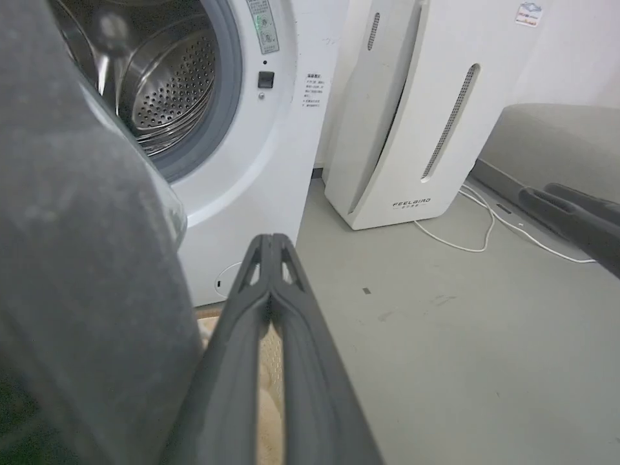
which is nearer, pixel (291, 194) or pixel (521, 139) pixel (291, 194)
What depth does the camera see the grey seat seen at (577, 142) at (centimeters)? Roughly is fine. Leave out the unit. 109
Quick one: pixel (600, 299) nearer the lens than pixel (391, 382)? (yes/no) No
